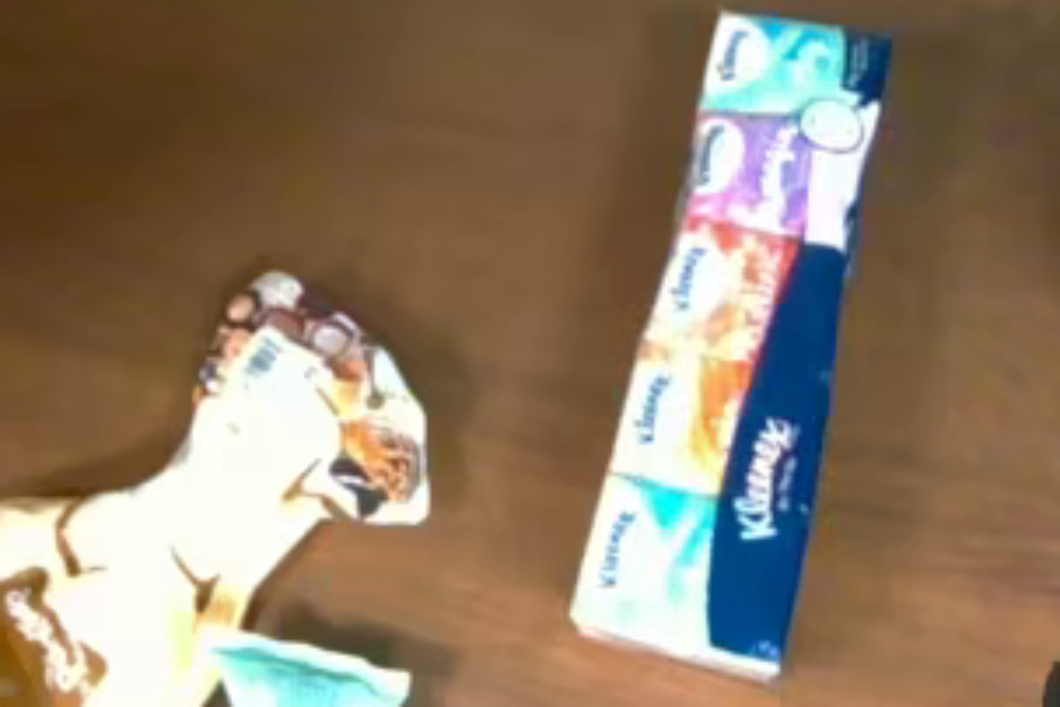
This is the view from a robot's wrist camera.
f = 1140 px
If this photo were flipped top-to-bottom, would the teal packet at (316, 698) appear to the right or left of the long tissue pack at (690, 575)?
left
Suppose the teal packet at (316, 698) leans over sideways onto the long tissue pack. Which side of the teal packet at (316, 698) should be propped, left or right, camera's view?
right
